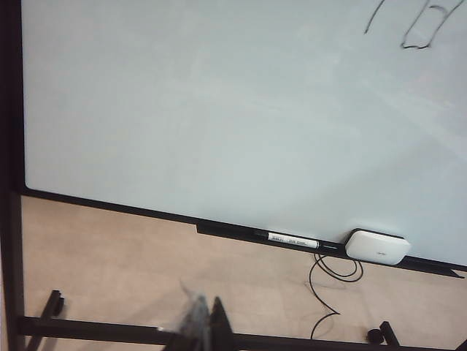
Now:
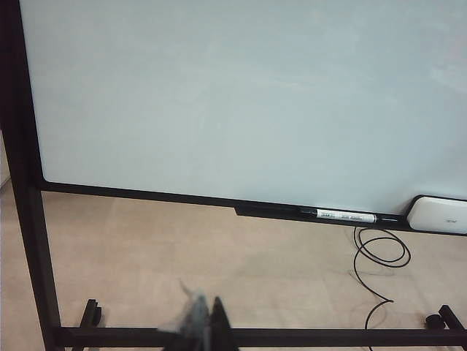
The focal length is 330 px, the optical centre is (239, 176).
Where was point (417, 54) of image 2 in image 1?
[360, 116]
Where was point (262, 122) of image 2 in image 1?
[226, 156]
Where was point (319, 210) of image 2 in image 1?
[270, 234]
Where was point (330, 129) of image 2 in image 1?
[284, 167]
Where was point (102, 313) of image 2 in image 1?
[64, 304]
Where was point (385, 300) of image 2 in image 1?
[333, 312]
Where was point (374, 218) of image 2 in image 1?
[317, 244]
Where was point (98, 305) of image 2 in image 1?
[61, 296]
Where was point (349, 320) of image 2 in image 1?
[298, 328]
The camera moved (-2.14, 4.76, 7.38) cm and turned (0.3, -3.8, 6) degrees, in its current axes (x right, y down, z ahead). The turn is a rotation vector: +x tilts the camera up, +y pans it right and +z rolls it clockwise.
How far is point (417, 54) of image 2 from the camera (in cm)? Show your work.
Match in image 1: (360, 116)
Lens distortion: small
With the camera's turn undone = (360, 116) rotated by (-0.3, 3.8, -6) degrees = (378, 102)
Disparity in y = 102 - 54 = 48 px
Pixels from centre = 102 - 176 = -74 px
Depth = (focal length * move down - pixels from centre * move ahead) / disparity = (330 * 4.76 - (-74) * 7.38) / 48 = (1570.8 - (-546.12)) / 48 = 2116.92 / 48 = 44.1 cm
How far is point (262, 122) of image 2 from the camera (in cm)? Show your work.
Match in image 1: (226, 156)
Lens distortion: small
With the camera's turn undone = (226, 156) rotated by (-0.3, 3.8, -6) degrees = (246, 158)
Disparity in y = 158 - 122 = 36 px
Pixels from centre = 158 - 176 = -18 px
Depth = (focal length * move down - pixels from centre * move ahead) / disparity = (330 * 4.76 - (-18) * 7.38) / 36 = (1570.8 - (-132.84)) / 36 = 1703.64 / 36 = 47.3 cm
